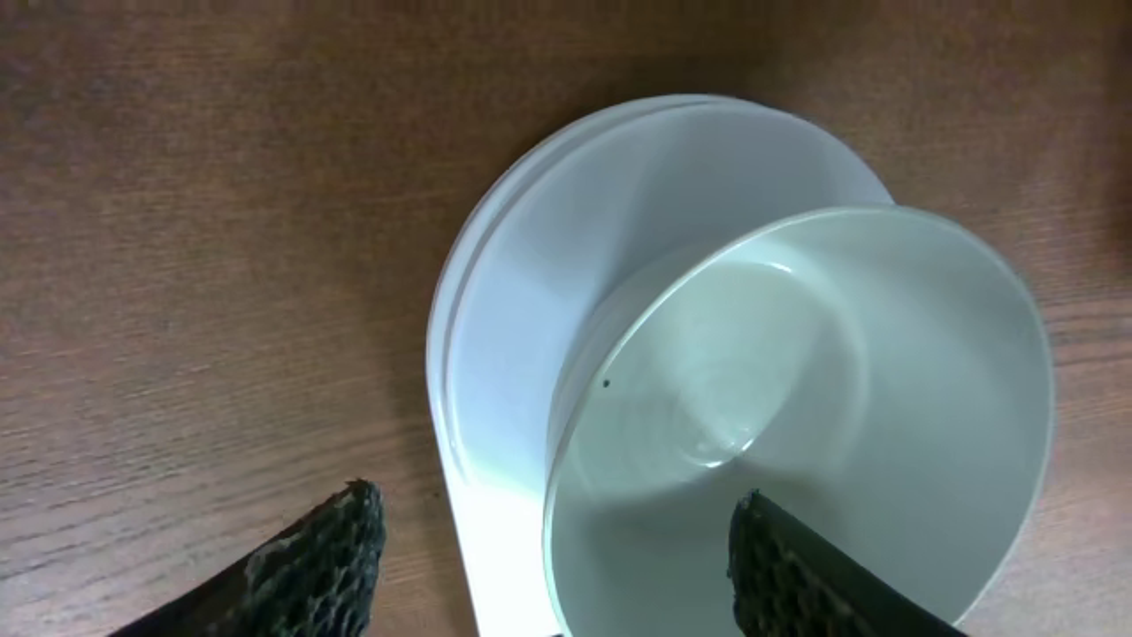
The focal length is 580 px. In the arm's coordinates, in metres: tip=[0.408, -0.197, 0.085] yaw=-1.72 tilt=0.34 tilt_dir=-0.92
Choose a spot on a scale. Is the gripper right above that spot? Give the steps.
Scale: pixel (513, 319)
Where the gripper would land: (551, 497)
Error right in the image ≈ 0.000 m
Error up in the image ≈ 0.023 m
Image right, in the arm's axes = (cos(yaw), sin(yaw)) = (cos(-1.72), sin(-1.72)) = (-0.149, -0.989)
Image up, in the arm's axes = (-sin(yaw), cos(yaw)) = (0.989, -0.149)
Move = error right × image right + error up × image up = 0.000 × (-0.149, -0.989) + 0.023 × (0.989, -0.149) = (0.023, -0.003) m
Goal = tip + move = (0.408, -0.197) + (0.023, -0.003) = (0.431, -0.200) m
Distance to move = √(0.023² + (-0.003)²) = 0.023 m
Lined up (within 0.02 m)? 0.023 ≥ 0.02, so no
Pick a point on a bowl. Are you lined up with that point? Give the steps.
Bowl: pixel (798, 370)
Where the gripper would land: (551, 497)
Error right in the image ≈ 0.080 m
Error up in the image ≈ 0.006 m
Image right, in the arm's axes = (cos(yaw), sin(yaw)) = (cos(-1.72), sin(-1.72)) = (-0.149, -0.989)
Image up, in the arm's axes = (-sin(yaw), cos(yaw)) = (0.989, -0.149)
Move = error right × image right + error up × image up = 0.080 × (-0.149, -0.989) + 0.006 × (0.989, -0.149) = (-0.006, -0.080) m
Goal = tip + move = (0.408, -0.197) + (-0.006, -0.080) = (0.402, -0.277) m
Distance to move = √((-0.006)² + (-0.080)²) = 0.080 m
Lined up (within 0.02 m)? 0.080 ≥ 0.02, so no
